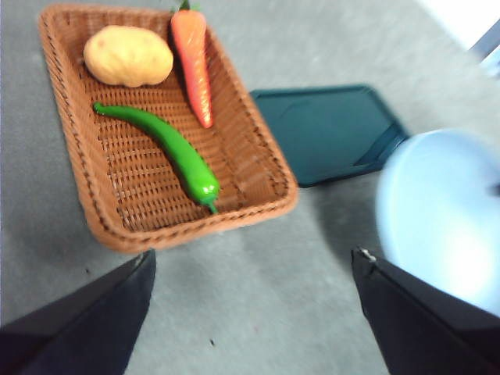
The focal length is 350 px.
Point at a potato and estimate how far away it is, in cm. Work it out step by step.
Location: (126, 55)
Opposite edges: (125, 86), (131, 26)
Size in pixels = sqrt((131 - 125)**2 + (86 - 26)**2) = 60 px
Physical size ~ 6.3 cm
Depth = focal length * physical size / size in pixels = 350 * 6.3 / 60 = 36.8 cm
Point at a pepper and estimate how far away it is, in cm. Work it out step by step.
Location: (168, 145)
Opposite edges: (119, 105), (218, 195)
Size in pixels = sqrt((218 - 119)**2 + (195 - 105)**2) = 134 px
Physical size ~ 14.3 cm
Depth = focal length * physical size / size in pixels = 350 * 14.3 / 134 = 37.4 cm
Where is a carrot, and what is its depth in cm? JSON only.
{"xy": [194, 66], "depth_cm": 41.0}
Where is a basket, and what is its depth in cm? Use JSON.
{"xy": [87, 180], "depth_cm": 28.4}
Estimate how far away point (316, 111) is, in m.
0.53
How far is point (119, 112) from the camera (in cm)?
37.1
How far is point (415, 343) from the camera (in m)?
0.09
